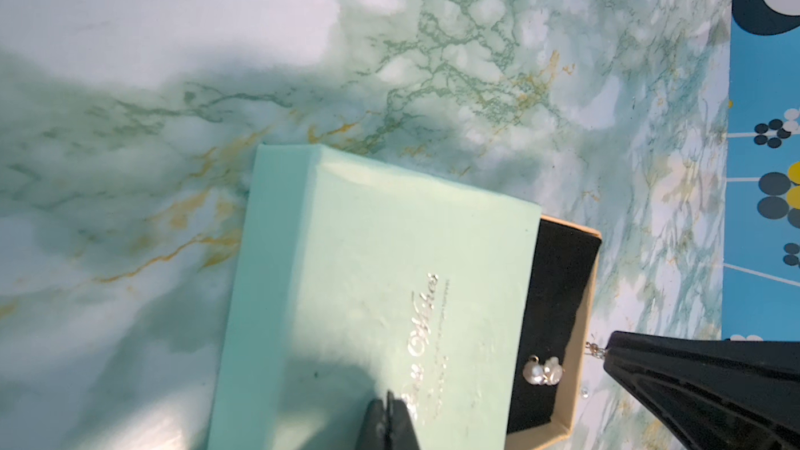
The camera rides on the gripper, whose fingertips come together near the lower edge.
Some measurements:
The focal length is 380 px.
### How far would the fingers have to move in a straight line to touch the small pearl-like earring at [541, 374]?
9.5cm

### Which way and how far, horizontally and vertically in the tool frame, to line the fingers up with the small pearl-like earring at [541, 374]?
right by 7.0cm, down by 4.1cm

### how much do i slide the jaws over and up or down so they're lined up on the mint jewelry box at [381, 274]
right by 0.2cm, up by 3.1cm

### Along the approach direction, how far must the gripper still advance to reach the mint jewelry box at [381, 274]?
1.6cm

